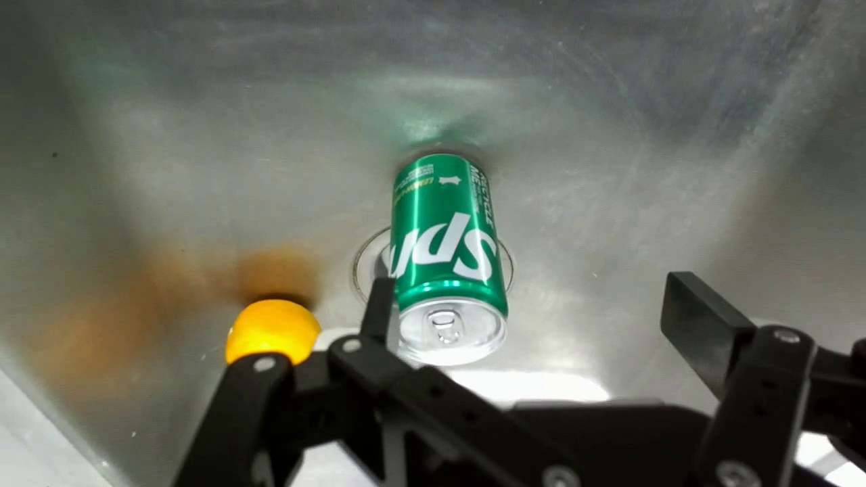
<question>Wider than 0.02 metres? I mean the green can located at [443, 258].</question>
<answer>yes</answer>
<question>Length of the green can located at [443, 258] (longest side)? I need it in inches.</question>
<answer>4.4 inches</answer>
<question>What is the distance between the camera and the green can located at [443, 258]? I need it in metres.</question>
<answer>0.222 metres</answer>
